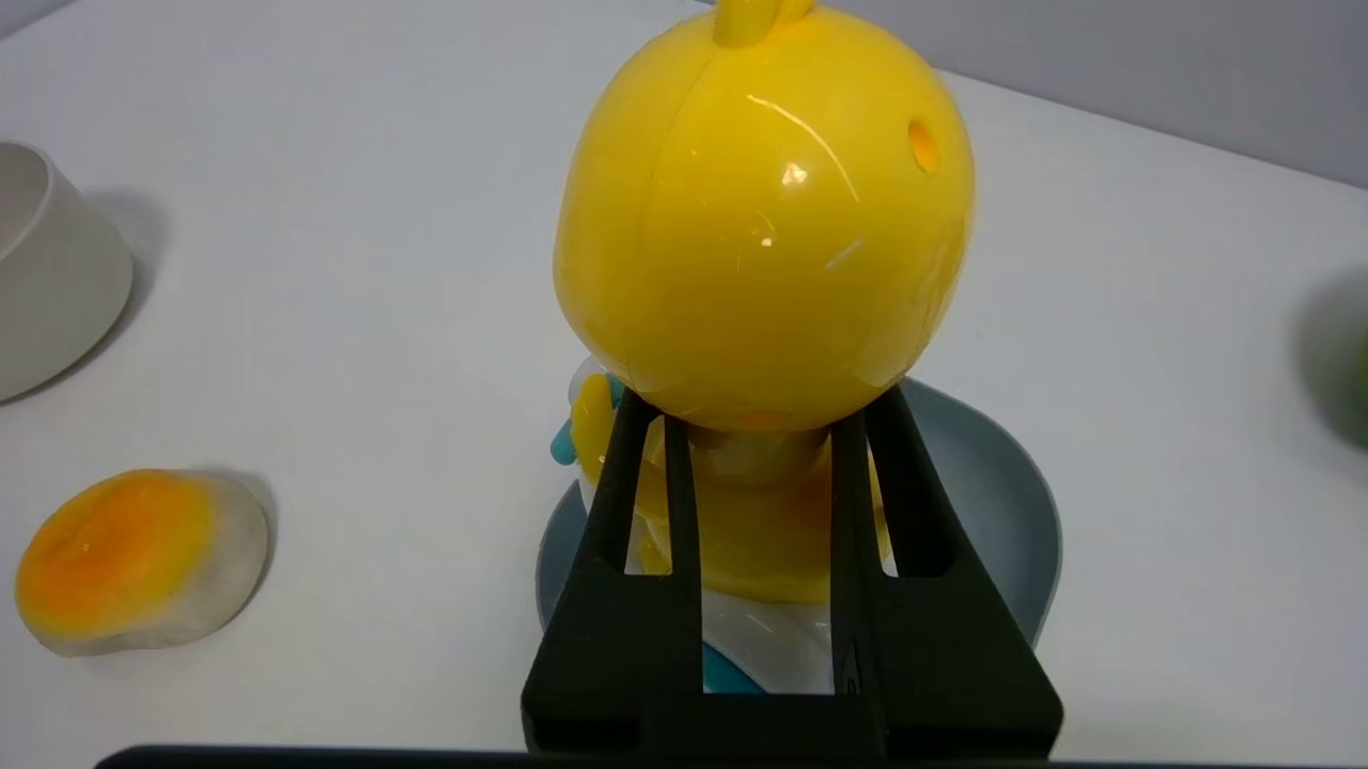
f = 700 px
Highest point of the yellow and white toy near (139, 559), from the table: 3.8cm.
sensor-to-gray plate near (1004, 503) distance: 21.5cm.
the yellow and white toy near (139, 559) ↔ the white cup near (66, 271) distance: 14.7cm.
